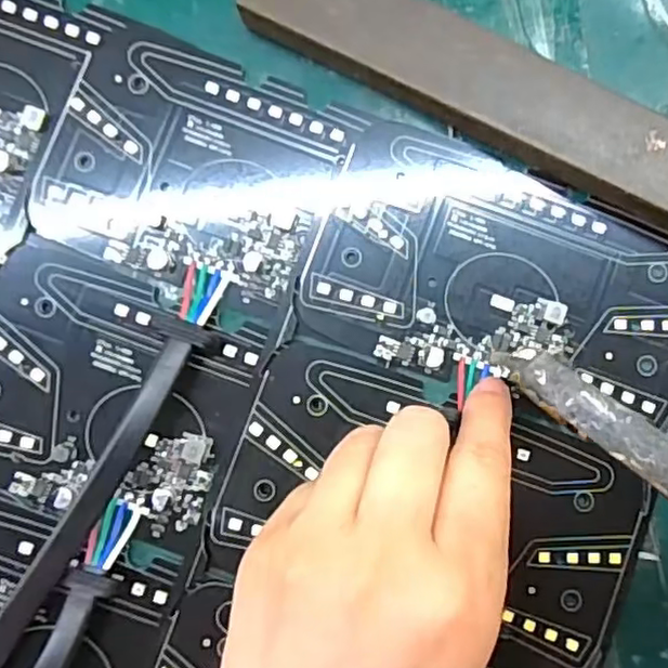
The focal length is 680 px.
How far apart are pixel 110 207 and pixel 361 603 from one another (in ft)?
0.504

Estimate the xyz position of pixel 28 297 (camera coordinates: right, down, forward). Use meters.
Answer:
(-0.099, -0.013, 0.236)

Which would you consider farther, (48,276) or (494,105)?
(48,276)

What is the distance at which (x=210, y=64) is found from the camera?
234mm

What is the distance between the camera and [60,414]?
0.235 meters

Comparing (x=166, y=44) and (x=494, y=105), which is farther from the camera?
(x=166, y=44)

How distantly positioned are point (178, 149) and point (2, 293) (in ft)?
0.242

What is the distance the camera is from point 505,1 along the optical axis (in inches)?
8.85

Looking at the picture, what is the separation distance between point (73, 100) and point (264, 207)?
73 millimetres

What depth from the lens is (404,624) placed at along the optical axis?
150 mm

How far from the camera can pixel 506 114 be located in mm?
208

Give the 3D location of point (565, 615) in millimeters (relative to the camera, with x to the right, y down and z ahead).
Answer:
(75, 90, 215)

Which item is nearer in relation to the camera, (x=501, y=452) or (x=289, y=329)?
(x=501, y=452)

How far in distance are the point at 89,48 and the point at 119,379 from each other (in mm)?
113

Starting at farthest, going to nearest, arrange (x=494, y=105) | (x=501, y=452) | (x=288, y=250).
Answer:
1. (x=288, y=250)
2. (x=494, y=105)
3. (x=501, y=452)

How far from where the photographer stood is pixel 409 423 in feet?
0.607

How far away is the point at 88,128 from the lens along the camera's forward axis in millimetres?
236

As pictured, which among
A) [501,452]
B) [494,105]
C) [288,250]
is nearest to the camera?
[501,452]

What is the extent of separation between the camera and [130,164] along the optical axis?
9.23 inches

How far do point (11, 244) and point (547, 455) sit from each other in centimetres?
19.0

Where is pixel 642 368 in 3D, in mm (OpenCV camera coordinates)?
(103, 12, 216)

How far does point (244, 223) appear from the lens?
9.08 inches

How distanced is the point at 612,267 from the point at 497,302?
0.041m
